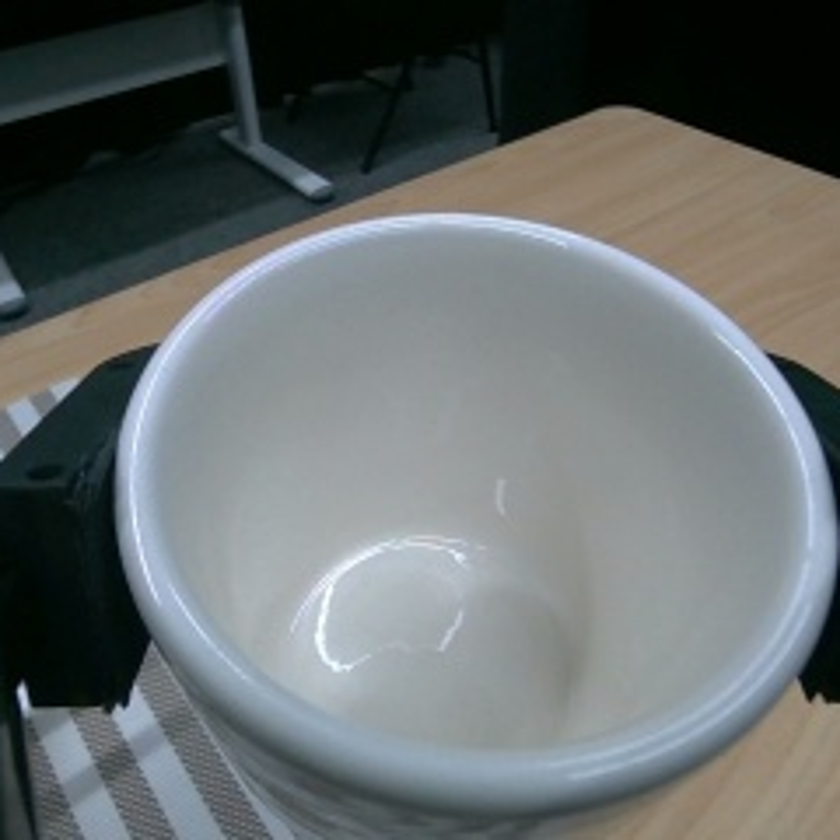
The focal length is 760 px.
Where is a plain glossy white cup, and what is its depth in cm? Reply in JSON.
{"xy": [481, 533], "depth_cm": 12.4}
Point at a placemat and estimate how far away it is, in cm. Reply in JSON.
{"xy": [134, 778], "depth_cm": 24.0}
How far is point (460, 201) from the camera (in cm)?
52.2
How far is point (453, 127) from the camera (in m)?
2.262
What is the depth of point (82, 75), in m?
1.840
